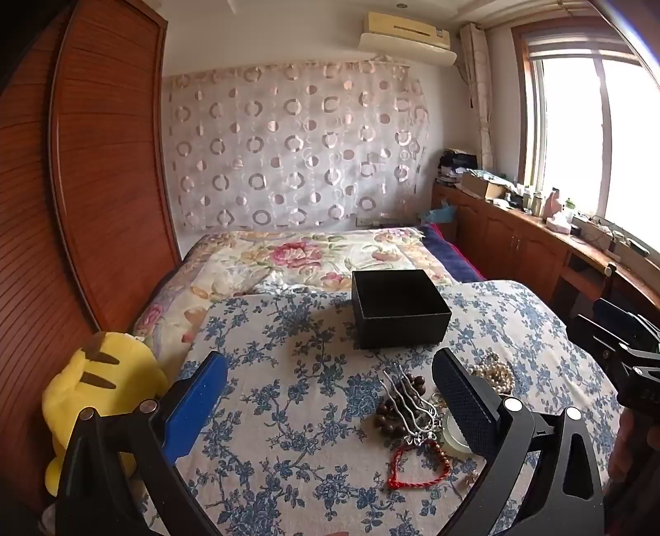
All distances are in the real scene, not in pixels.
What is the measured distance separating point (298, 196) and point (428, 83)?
1656 mm

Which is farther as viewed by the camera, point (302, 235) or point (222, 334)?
point (302, 235)

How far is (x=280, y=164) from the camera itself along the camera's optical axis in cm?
193.9

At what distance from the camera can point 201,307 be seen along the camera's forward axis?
814 mm

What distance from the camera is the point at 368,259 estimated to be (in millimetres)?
1246

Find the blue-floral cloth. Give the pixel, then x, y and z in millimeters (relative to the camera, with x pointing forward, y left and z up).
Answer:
(289,454), at (215, 41, -178)

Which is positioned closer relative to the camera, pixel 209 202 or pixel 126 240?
pixel 126 240

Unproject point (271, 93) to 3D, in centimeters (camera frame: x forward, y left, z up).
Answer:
(161.9, 47.2, 152.1)

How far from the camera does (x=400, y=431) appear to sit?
0.226 meters

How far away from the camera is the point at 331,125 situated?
72.00 inches

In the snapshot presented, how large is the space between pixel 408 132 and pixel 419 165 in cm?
33.4

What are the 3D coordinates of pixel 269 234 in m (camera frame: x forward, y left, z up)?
(1.528, 0.374, 0.286)

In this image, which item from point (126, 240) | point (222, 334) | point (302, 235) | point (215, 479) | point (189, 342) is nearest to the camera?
point (215, 479)

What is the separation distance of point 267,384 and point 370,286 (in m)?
0.236

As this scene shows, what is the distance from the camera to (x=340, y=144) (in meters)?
1.920

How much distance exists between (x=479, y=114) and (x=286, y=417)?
246.6 centimetres

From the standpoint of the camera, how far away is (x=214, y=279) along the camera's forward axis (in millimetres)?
1015

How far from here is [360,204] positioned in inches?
87.11
